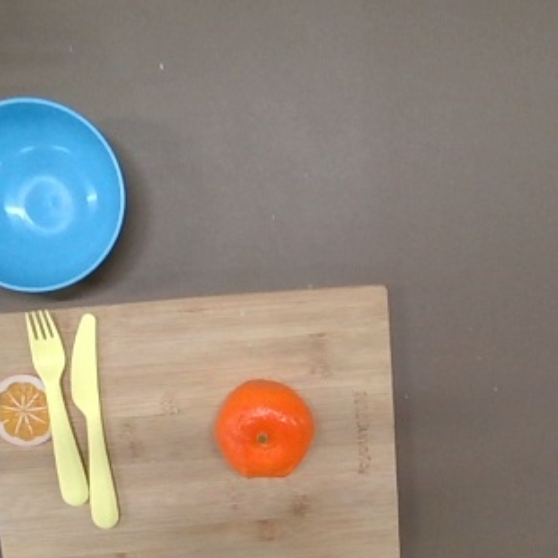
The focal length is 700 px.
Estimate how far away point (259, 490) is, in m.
0.566
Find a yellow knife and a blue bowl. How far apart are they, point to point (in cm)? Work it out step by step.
Yellow knife: at (85, 356), depth ≈ 54.4 cm
Blue bowl: at (29, 180), depth ≈ 52.5 cm
Offset across the image ≈ 13.8 cm
Depth offset = 54.4 - 52.5 = 1.9 cm
Straight-line distance = √(offset across the image² + depth offset²) = √(13.8² + 1.9²) = 13.9 cm
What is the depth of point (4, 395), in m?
0.547
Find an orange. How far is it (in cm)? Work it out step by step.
Location: (264, 427)
Edges: (229, 464), (297, 395)
Span in the image = √((297 - 229)² + (464 - 395)²) = 97 px
True span ≈ 7.1 cm
Depth = focal length · true span / span in the image = 700 · 7.1 / 97 = 51.2 cm
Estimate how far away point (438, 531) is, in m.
0.588
